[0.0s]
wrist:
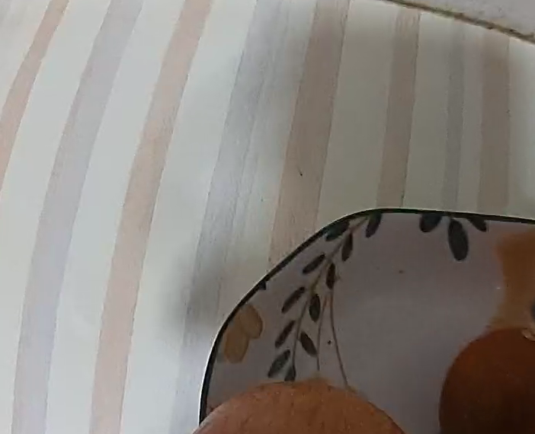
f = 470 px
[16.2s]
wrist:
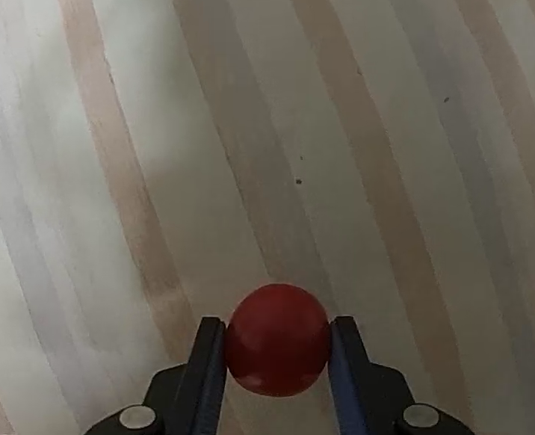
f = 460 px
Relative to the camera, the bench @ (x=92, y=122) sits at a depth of 13.9 centimetres.
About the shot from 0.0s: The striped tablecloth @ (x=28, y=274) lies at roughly 18.5 centimetres from the camera.
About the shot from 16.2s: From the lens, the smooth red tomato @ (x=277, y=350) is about 11.4 centimetres away.
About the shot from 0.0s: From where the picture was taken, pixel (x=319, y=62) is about 20.4 centimetres away.
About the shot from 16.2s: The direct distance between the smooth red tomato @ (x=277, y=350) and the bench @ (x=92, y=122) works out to 9.1 centimetres.
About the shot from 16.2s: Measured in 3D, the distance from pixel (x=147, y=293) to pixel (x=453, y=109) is 12.0 centimetres.
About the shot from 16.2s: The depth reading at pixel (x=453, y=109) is 14.8 centimetres.
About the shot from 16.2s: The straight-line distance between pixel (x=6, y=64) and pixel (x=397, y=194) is 14.2 centimetres.
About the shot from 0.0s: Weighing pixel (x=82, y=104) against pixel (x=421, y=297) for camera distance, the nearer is pixel (x=421, y=297).
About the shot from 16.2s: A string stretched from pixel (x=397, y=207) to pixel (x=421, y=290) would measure 2.9 centimetres.
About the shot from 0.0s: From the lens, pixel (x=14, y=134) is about 20.2 centimetres away.
